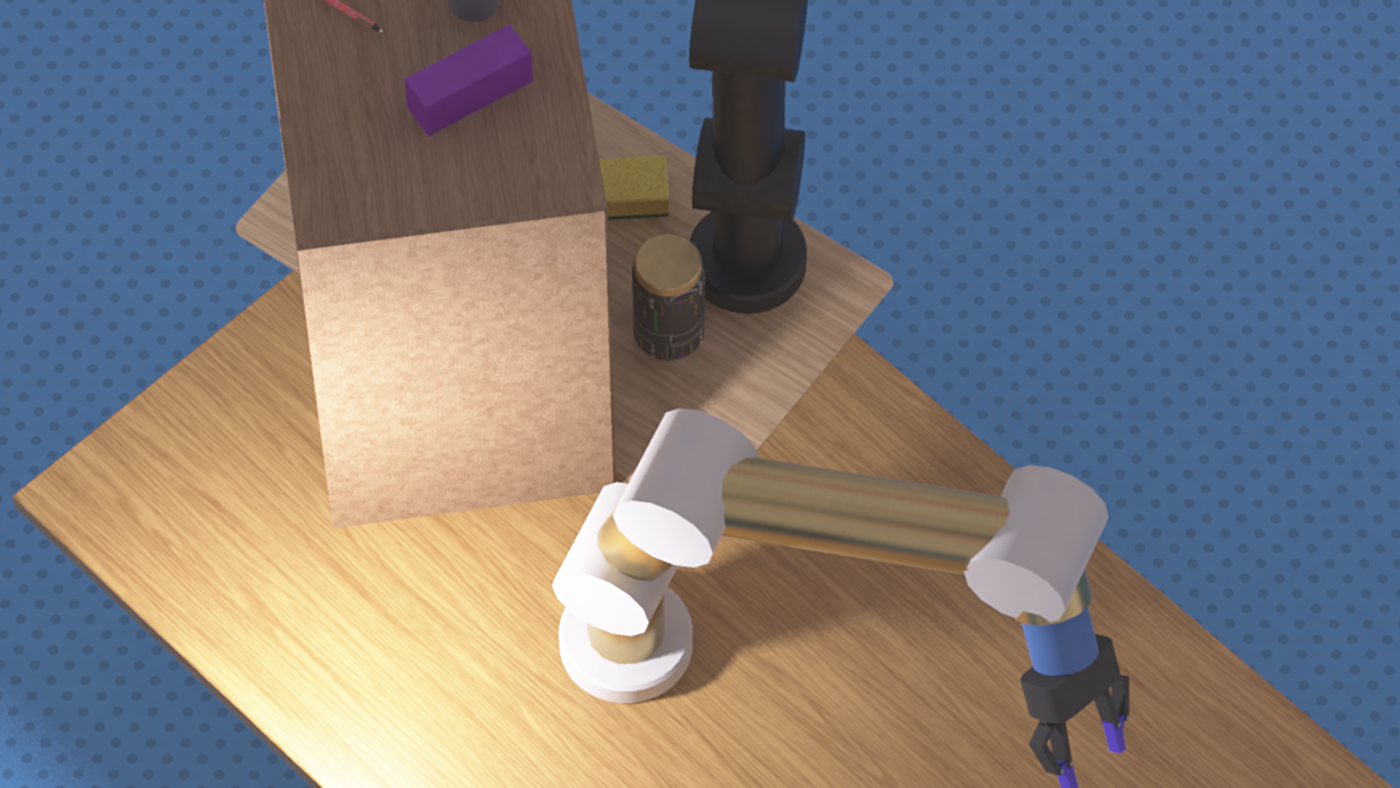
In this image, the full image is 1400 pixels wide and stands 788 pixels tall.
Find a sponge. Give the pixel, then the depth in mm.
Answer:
(635, 187), 5635 mm

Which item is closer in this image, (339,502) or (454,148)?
(454,148)

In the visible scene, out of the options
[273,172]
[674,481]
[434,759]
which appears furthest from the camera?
[273,172]

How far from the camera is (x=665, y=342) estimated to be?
5.522 metres

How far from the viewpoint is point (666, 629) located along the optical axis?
5.348m

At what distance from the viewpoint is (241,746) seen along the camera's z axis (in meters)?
6.062

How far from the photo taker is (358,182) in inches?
197.52

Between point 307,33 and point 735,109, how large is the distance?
47.4 centimetres

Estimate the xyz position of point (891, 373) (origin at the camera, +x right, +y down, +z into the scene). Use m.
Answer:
(0.212, -0.023, 5.554)

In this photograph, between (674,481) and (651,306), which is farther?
(651,306)

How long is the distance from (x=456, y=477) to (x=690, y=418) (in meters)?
0.467

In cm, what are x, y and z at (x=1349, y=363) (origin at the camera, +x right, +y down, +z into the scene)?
(82.0, -3.8, 634.0)

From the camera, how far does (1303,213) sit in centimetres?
645.6

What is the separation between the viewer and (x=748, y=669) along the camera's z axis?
17.595 ft

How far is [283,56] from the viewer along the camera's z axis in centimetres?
509.6

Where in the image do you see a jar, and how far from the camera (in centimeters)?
(668, 297), 544.9 centimeters

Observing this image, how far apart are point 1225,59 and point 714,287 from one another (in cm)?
125.5

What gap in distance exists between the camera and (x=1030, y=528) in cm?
498.3

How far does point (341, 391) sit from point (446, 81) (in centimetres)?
38.6
